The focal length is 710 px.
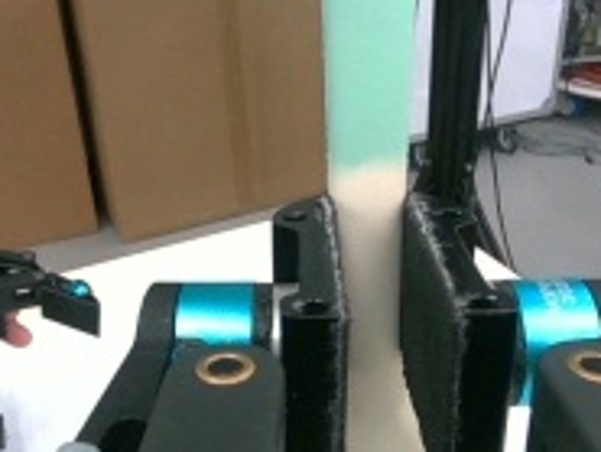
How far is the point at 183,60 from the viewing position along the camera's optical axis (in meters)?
1.87

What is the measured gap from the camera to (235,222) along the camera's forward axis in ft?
7.00

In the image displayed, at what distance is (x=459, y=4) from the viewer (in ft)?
3.67

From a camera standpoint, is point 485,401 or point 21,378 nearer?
point 485,401

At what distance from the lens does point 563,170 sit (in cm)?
230.2

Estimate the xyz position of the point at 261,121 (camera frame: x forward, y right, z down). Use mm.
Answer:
(2054, -114, -301)

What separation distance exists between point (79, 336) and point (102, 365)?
4.4 cm

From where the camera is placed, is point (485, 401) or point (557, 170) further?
point (557, 170)

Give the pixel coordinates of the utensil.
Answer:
[365, 37]

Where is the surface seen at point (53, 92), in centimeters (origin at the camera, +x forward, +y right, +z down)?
(183.2, -64.3, -34.6)

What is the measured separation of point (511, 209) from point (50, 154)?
1.31 m

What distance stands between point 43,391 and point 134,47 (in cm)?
143.9

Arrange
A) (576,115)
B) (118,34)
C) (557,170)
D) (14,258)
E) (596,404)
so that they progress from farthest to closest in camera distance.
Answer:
1. (576,115)
2. (557,170)
3. (118,34)
4. (14,258)
5. (596,404)

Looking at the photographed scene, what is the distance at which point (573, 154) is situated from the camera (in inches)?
94.76

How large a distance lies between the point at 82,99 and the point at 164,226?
418 mm

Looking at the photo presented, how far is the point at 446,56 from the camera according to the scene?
1.16m

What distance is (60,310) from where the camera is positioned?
0.41 meters

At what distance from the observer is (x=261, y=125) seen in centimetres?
205.7
